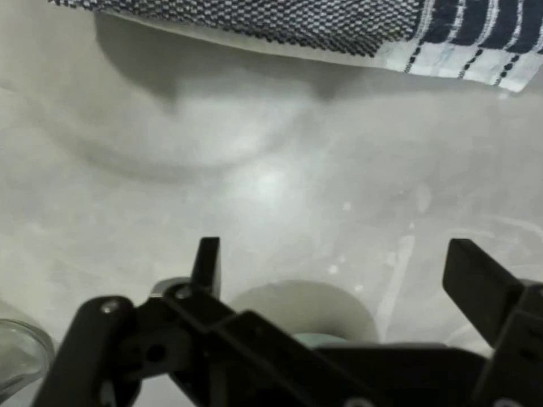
> Please estimate how far pixel <493, 366> lies from pixel <111, 137>. Use meters. No need to be exact. Number only.
0.25
> what is distance between pixel <348, 73> and pixel <197, 312>
Use meters. No need to be exact. Number only.
0.21
> Looking at this photo, what's the depth of pixel <348, 73>, in meters? No need to be exact. Number only.
0.27
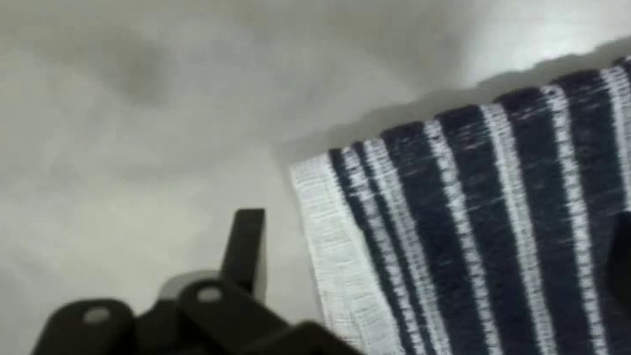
> Please estimate how far pixel <338, 234> lies from pixel <376, 118>. Use meters. No need to be exact. Number only.
0.04
> what is distance between pixel <567, 134> and pixel <48, 122>
Use meters. No need to be exact. Number only.
0.17
> Looking at this photo, what's the depth of pixel <48, 122>, in meters? No need to be exact. Number only.
0.21
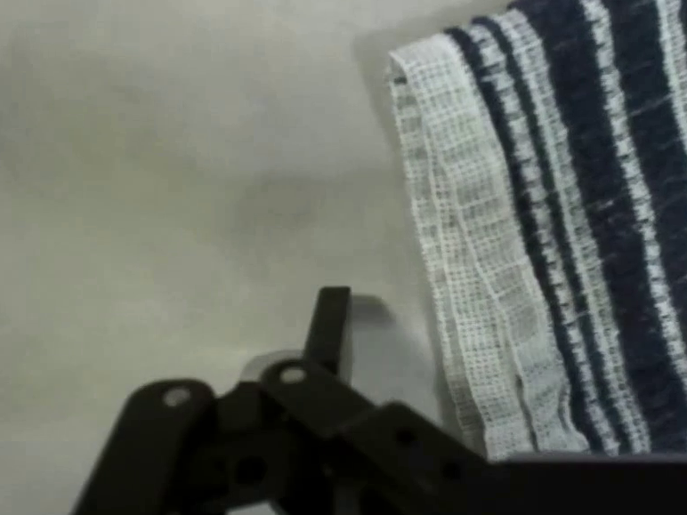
> Please estimate how far pixel <683, 263> lies from pixel <528, 510>. Use meters. No need to be exact. Number only.
0.12
> what is distance between pixel <674, 252> and pixel <259, 341>
Use meters. No need to be exact. Number only.
0.11
> Looking at this photo, what's the depth of pixel <488, 445>, in meters? No need to be exact. Number only.
0.17
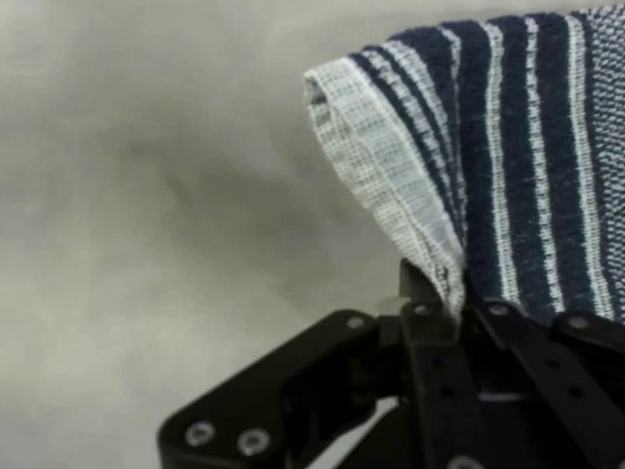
> Please estimate how far pixel <12, 413> lies from pixel <528, 55>. Use meters. No need to be exact. Number only.
0.24
> what is distance between pixel <512, 247> and pixel <573, 413>
Use meters. No need to be exact. Number only.
0.09
> Looking at this photo, what's the depth of pixel <12, 413>, in meters? No need to be exact. Number only.
0.21
